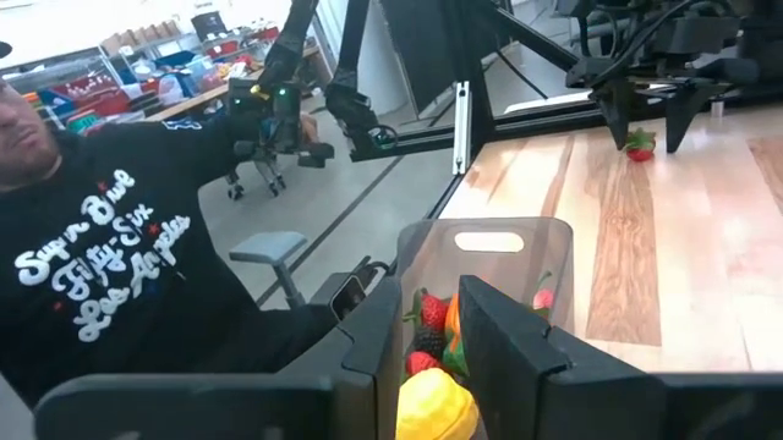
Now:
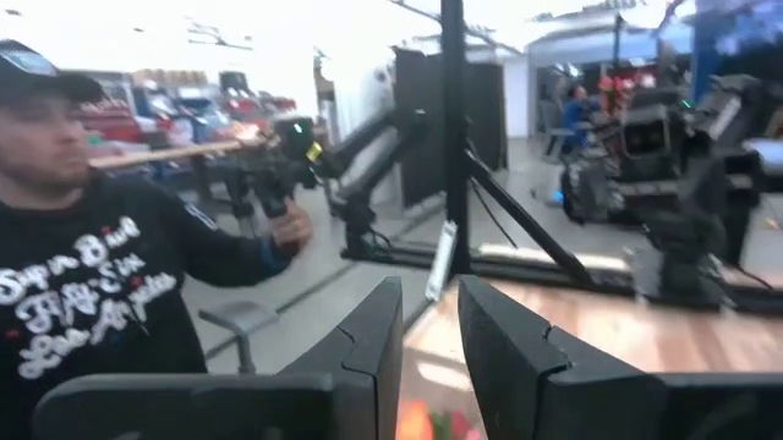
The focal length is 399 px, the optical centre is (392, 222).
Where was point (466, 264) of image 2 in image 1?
[491, 128]
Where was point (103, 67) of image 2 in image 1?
[78, 48]
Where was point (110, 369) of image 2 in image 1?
[161, 320]
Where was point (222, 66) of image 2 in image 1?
[192, 12]
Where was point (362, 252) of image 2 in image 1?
[373, 148]
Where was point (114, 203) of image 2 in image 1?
[104, 159]
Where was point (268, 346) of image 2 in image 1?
[318, 274]
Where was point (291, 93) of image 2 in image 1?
[271, 16]
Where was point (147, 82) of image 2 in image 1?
[122, 49]
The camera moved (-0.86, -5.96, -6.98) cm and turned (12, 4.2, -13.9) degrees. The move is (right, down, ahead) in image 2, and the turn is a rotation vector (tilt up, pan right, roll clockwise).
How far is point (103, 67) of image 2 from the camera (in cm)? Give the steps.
Same point in image 1: (78, 48)
Lens distortion: small
Without the rotation = (78, 48) rotated by (-12, -4.2, 13.9) degrees = (99, 63)
Parallax in x = 99 - 103 = -4 px, too small to triangulate
Estimated depth ≈ 382.1 cm
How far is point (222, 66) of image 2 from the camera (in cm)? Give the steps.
Same point in image 1: (192, 12)
Lens distortion: small
Without the rotation = (192, 12) rotated by (-12, -4.2, 13.9) degrees = (219, 62)
Parallax in y = 62 - 66 = -4 px, too small to triangulate
Estimated depth ≈ 451.9 cm
